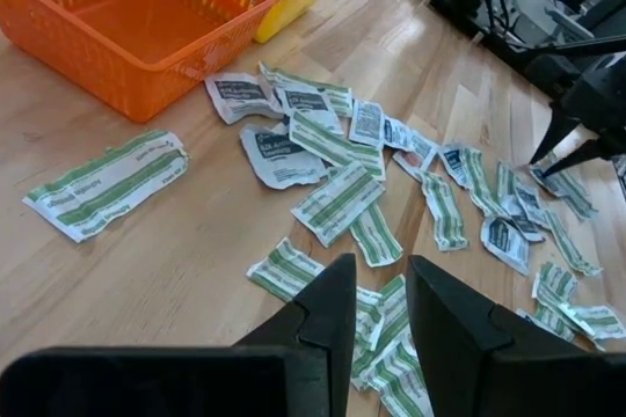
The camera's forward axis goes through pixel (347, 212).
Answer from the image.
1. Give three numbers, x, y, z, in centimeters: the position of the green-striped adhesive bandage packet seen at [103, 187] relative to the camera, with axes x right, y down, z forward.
(-13.2, -1.3, 20.2)
